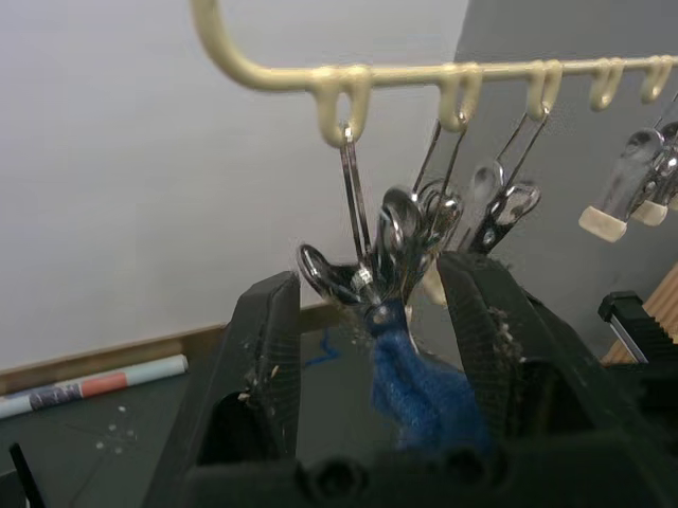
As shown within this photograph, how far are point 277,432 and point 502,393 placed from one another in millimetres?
38

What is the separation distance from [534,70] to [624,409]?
0.162 meters

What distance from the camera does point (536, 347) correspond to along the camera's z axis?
68mm

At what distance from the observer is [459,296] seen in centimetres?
9.1

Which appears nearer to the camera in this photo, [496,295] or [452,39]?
[496,295]

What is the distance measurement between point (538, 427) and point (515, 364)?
0.011m

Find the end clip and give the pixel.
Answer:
[371,266]

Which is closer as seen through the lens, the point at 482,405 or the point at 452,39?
the point at 482,405

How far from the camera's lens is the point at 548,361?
6.6 centimetres

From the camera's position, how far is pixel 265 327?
78 millimetres

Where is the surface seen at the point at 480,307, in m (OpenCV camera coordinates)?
(0.026, 0.011, 0.079)

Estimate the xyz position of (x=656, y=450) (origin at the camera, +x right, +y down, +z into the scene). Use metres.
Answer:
(0.042, 0.027, 0.055)

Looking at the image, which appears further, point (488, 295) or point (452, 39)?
point (452, 39)

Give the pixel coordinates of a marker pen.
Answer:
(91, 386)

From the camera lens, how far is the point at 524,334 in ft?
0.232

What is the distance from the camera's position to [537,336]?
7.0 cm

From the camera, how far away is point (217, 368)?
0.229ft

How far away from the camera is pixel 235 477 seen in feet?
0.194
